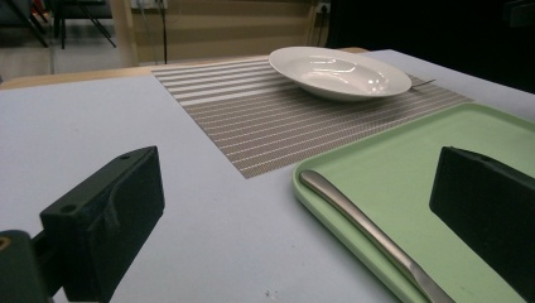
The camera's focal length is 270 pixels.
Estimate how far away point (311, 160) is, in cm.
24.7
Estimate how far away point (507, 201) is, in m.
0.07
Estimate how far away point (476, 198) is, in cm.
8.0
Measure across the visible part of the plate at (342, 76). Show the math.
True size ≈ 19.6 cm
Opposite edges: (270, 64), (409, 87)
Size in pixels = sqrt((409 - 270)^2 + (87 - 64)^2) = 141 px
